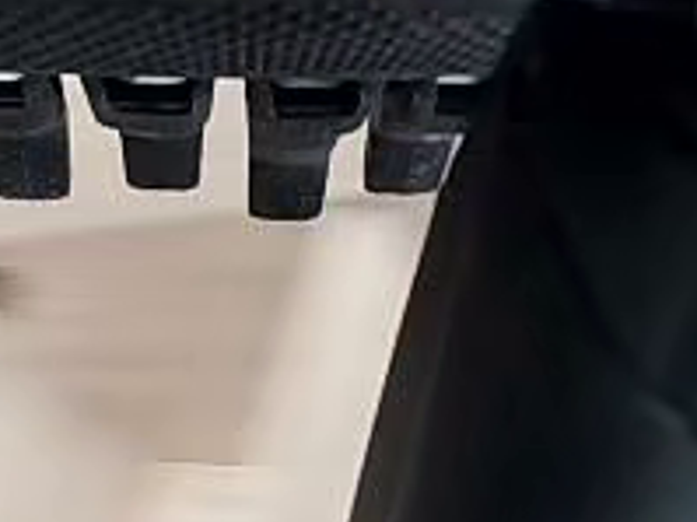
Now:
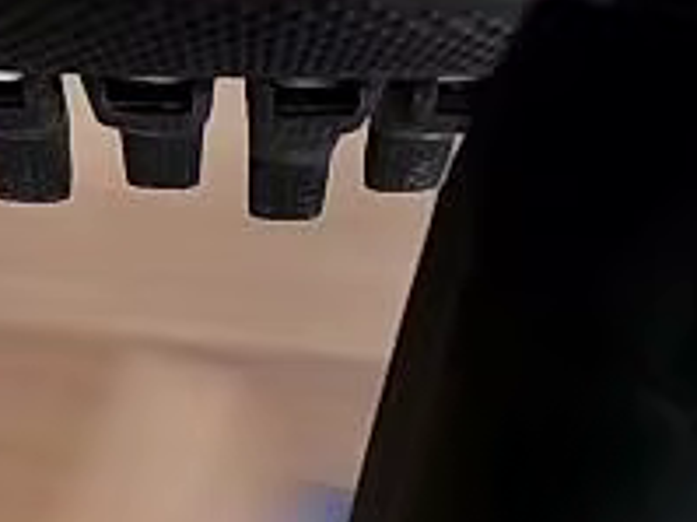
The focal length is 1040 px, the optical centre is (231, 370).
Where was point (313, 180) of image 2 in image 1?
on the gripper
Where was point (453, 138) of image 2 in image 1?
on the gripper
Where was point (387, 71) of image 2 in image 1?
on the gripper
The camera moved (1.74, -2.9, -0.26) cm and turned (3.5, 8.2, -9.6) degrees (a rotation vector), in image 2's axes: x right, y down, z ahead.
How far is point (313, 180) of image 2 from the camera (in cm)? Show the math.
Match in image 1: it moves with the camera, so can't triangulate
Depth by eye ≈ 15.6 cm
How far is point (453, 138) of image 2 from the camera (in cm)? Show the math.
Match in image 1: it moves with the camera, so can't triangulate
Depth by eye ≈ 13.1 cm
